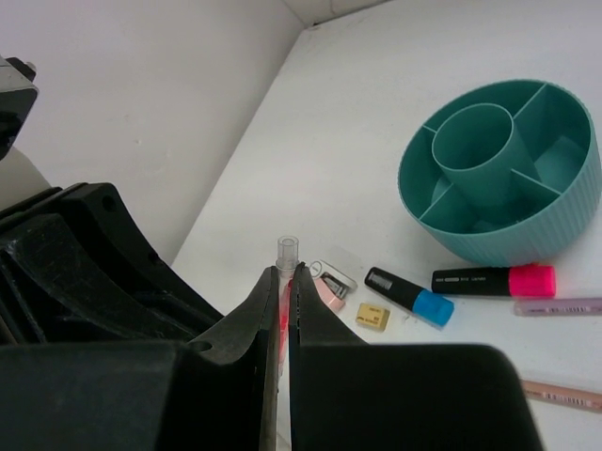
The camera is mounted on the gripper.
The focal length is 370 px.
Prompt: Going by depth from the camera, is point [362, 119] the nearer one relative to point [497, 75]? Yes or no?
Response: no

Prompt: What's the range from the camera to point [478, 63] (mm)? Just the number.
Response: 470

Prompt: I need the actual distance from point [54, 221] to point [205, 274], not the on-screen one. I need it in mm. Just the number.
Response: 550

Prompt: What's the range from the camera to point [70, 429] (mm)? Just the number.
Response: 29

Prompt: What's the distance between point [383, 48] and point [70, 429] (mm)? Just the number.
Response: 690

